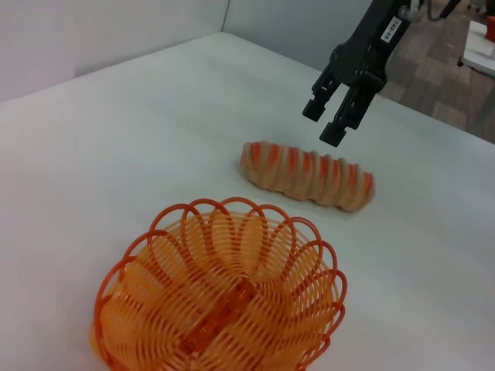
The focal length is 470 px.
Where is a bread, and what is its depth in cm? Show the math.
Position in the image: (305, 174)
Opposite edges: (239, 160), (374, 192)
Size in the image = √((374 − 239)² + (192 − 160)²) = 139 px
True size ≈ 13.6 cm
Depth = focal length × true size ÷ size in the image = 470 × 13.6 ÷ 139 = 46.0 cm
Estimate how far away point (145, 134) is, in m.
0.491
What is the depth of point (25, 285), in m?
0.299
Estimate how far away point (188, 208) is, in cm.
32.3
